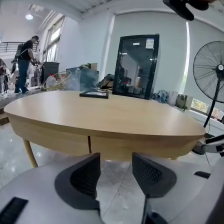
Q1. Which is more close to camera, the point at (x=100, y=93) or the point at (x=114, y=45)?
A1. The point at (x=100, y=93).

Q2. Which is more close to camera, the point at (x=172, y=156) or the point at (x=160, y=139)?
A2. The point at (x=160, y=139).

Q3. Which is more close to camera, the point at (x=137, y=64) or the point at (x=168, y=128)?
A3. The point at (x=168, y=128).

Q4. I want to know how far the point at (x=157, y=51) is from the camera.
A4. 470 millimeters.

